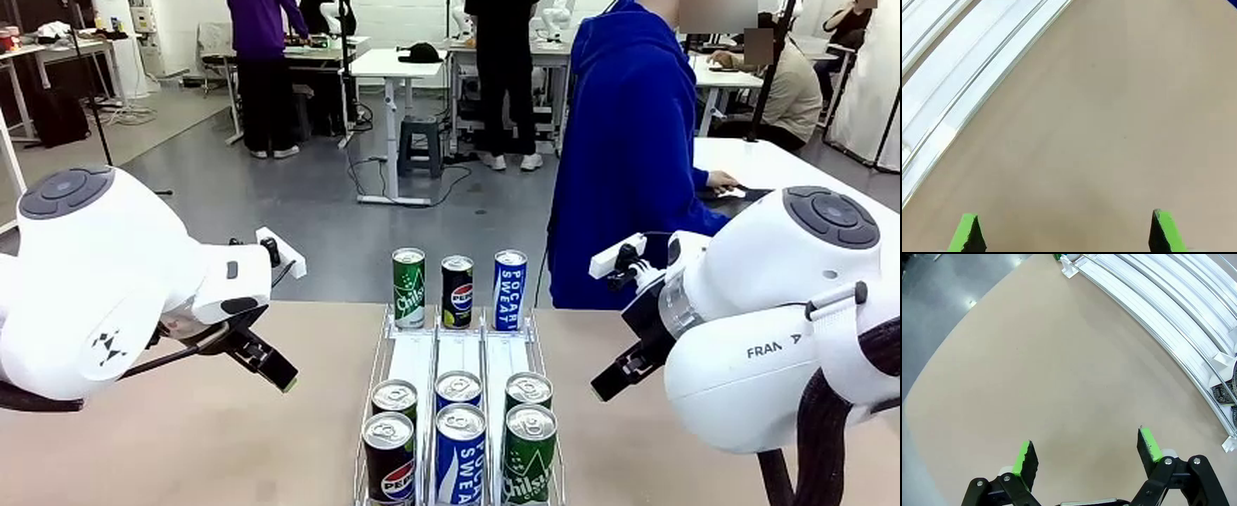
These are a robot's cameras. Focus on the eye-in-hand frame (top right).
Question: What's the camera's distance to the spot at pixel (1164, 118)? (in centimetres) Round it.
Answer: 28

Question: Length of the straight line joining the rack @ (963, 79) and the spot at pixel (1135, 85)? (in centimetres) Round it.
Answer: 15

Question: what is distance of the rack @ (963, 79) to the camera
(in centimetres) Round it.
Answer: 25

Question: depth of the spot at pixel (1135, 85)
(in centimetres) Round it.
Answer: 28

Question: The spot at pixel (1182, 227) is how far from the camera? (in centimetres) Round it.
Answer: 26

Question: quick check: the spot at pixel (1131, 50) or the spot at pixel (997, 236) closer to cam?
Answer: spot at pixel (997, 236)

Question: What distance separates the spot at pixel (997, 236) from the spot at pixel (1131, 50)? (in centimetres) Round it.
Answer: 21

